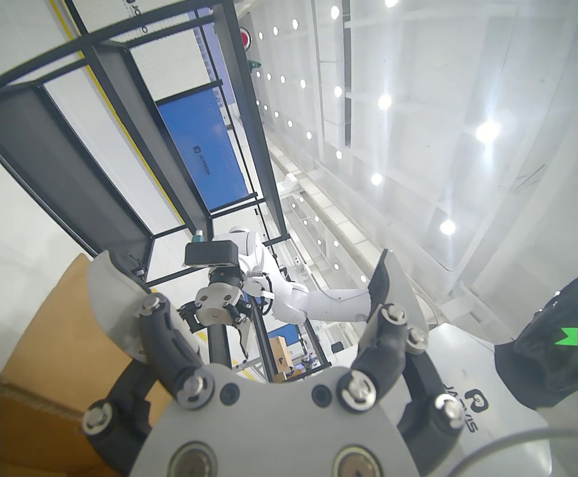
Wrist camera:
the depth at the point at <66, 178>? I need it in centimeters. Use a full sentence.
The camera is separated from the point at <66, 178> by 71.9 centimeters.
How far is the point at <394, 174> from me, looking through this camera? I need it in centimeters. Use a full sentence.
The point at <394, 174> lies at roughly 410.3 centimeters from the camera.
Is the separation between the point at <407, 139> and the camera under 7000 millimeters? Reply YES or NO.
YES
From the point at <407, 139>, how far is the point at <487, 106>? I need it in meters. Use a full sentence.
The 3D distance between the point at <407, 139> and the point at <487, 106> comes to 1.264 meters.
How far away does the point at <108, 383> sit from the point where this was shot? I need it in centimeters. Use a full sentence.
Relative to the camera, the point at <108, 383> sits at a depth of 18.5 centimeters.
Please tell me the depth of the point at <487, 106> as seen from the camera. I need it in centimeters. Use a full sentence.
The distance from the camera to the point at <487, 106> is 239.0 centimeters.
